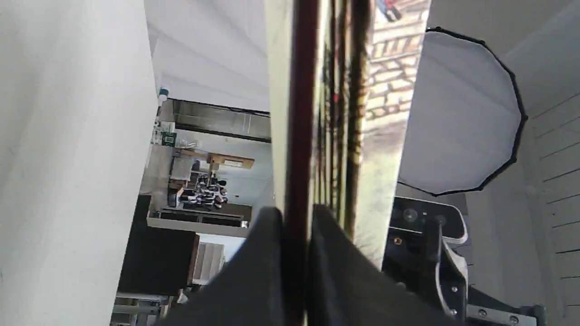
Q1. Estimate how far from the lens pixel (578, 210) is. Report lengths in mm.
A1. The camera is 3209 mm from pixel (578, 210).

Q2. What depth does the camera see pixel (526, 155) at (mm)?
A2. It's 3620 mm away.

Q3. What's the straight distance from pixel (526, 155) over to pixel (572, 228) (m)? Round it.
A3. approx 0.70 m

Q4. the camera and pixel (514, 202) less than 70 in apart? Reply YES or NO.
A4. NO

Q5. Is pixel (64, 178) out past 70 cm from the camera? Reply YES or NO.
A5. NO

